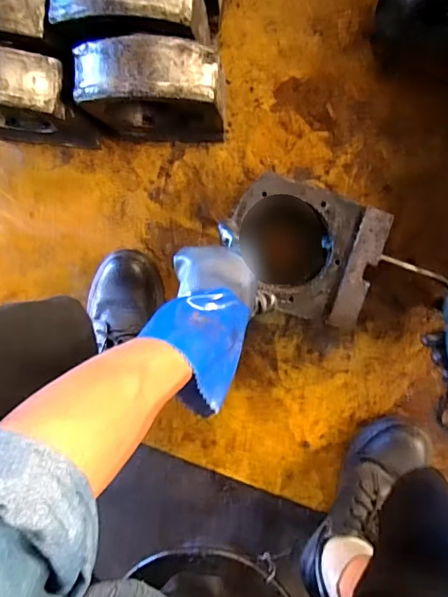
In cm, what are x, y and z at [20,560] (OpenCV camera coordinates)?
(-10.5, 13.5, 23.5)

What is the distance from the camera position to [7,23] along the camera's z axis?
469mm

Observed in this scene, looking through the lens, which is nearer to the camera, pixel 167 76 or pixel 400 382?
pixel 167 76

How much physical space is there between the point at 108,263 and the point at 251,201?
0.227 metres

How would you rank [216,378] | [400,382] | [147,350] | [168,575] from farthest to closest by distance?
1. [400,382]
2. [168,575]
3. [216,378]
4. [147,350]

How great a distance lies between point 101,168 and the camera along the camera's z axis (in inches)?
26.03

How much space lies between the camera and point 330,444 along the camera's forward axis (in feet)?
2.197

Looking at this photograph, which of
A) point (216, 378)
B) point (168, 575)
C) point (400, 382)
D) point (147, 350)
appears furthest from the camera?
point (400, 382)

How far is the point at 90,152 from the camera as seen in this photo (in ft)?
2.162

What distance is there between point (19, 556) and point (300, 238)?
48.7 cm

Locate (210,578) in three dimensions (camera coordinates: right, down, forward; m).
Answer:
(-0.018, 0.366, 0.593)

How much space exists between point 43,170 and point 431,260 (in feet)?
1.931

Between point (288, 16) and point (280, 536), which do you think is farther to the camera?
point (280, 536)

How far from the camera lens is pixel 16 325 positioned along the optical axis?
42.2cm

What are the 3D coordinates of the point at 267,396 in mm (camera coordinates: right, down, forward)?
(66, 146, 671)

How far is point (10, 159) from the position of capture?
67.4 cm

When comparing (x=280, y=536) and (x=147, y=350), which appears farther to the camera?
(x=280, y=536)

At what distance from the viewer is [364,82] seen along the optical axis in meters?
0.604

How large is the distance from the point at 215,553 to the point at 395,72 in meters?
0.693

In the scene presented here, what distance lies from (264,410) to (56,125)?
503mm

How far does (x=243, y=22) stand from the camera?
2.001ft

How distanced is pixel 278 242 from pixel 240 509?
415 mm

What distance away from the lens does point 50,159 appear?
66.6 centimetres
